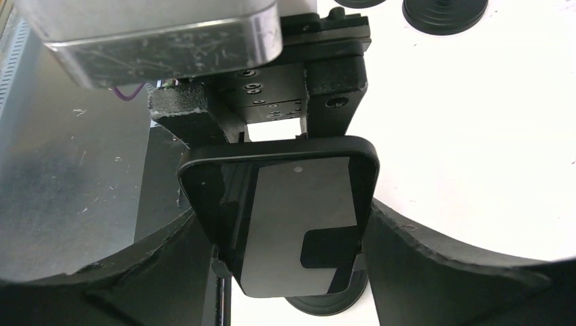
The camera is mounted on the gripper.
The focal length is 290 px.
Q: Relative to the camera, is the spot at (272,275) nearer than the spot at (439,169)? Answer in JSON.
A: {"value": true}
Q: Relative to the camera, is the spot at (322,186) nearer than the spot at (433,259)? Answer in JSON.
A: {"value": false}
Q: Relative to the camera, is the spot at (415,241) nearer than the spot at (507,151)? Answer in JSON.
A: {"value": true}
